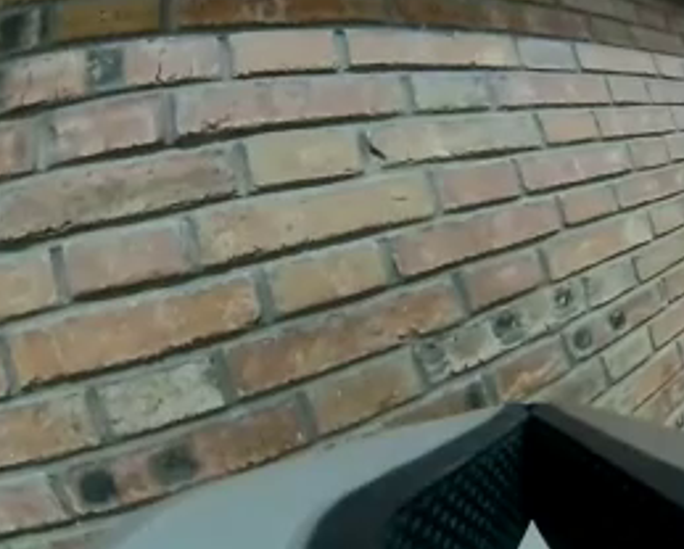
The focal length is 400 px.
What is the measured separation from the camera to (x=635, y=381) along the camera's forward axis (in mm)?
479

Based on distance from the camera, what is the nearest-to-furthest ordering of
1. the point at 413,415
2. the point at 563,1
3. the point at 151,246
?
the point at 151,246 → the point at 413,415 → the point at 563,1

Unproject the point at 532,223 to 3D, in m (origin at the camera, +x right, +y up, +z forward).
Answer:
(0.230, 0.062, 0.450)

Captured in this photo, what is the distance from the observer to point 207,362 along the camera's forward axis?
37.8 centimetres

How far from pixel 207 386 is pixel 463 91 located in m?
0.42

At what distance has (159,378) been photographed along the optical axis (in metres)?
0.37

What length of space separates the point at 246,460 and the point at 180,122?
1.015 feet

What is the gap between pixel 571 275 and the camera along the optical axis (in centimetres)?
46.3

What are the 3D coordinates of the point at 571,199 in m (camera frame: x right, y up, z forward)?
(0.302, 0.099, 0.465)

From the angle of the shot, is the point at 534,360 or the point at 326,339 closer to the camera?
the point at 326,339

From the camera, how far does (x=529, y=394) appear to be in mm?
440

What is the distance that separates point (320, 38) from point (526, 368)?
0.45 metres

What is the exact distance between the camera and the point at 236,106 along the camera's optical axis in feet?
1.26

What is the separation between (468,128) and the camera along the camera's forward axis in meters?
0.43

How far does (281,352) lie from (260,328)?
29 mm

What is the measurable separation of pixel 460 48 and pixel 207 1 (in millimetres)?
295

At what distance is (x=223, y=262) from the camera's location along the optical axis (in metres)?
0.38

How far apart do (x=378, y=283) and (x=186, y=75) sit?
27.7 centimetres

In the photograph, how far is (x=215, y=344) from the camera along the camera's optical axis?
15.00 inches

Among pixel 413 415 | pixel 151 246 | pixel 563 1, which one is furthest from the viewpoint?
pixel 563 1

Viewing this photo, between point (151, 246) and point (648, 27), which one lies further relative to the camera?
point (648, 27)

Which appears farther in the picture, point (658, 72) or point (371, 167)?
point (658, 72)

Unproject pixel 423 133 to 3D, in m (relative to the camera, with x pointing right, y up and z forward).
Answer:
(0.084, 0.157, 0.423)
